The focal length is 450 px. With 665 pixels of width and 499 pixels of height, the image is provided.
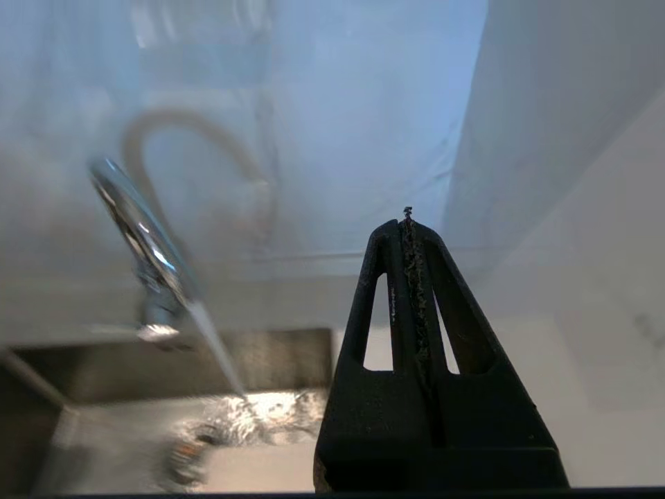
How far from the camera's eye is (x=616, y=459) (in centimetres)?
27.7

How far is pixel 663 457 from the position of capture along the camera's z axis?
9.22 inches

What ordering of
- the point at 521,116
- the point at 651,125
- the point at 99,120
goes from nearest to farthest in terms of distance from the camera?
the point at 651,125
the point at 521,116
the point at 99,120

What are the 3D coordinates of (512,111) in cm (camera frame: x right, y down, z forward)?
(17.0, -13.0, 41.0)

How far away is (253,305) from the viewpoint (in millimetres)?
733

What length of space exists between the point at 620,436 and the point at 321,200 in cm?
46.2

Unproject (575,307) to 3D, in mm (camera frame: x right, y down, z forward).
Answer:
(178, 42, 317)

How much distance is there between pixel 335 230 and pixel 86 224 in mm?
355

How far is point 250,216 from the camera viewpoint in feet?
2.170

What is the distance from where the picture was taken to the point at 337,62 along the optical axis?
49.4 cm

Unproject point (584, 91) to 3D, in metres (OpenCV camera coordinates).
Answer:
(0.173, -0.108, 0.295)

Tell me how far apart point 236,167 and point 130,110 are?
0.135m

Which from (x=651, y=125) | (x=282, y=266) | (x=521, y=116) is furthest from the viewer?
(x=282, y=266)

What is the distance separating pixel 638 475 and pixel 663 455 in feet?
0.105

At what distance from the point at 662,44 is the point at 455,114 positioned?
0.329 m

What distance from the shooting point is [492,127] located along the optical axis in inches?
18.06

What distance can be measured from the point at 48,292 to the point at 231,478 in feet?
1.481

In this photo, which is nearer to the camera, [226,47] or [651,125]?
[651,125]

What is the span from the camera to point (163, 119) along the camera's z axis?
0.538 m

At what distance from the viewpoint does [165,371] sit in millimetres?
755

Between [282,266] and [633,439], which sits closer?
[633,439]

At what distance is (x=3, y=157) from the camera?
575 millimetres

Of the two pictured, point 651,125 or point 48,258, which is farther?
point 48,258
